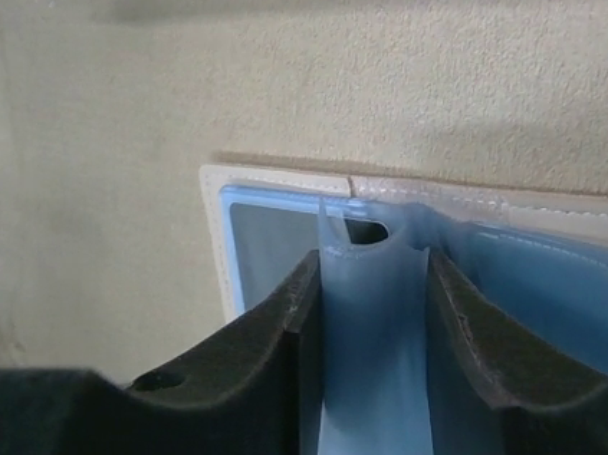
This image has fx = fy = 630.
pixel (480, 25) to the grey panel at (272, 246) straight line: 9.2 cm.
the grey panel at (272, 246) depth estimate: 18.9 cm.
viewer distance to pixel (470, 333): 9.1 cm.
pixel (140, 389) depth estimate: 7.8 cm.
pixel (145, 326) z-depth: 25.6 cm.
